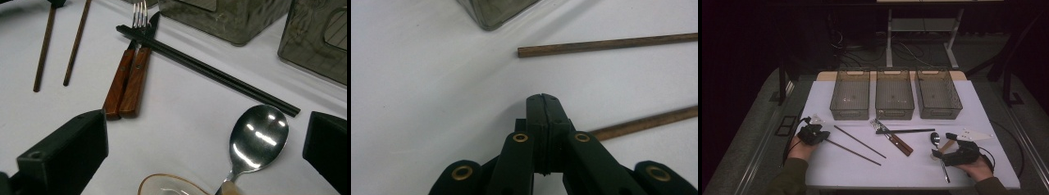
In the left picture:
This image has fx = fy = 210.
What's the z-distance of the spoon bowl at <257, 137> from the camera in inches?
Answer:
5.6
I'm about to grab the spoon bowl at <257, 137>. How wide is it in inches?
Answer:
1.4
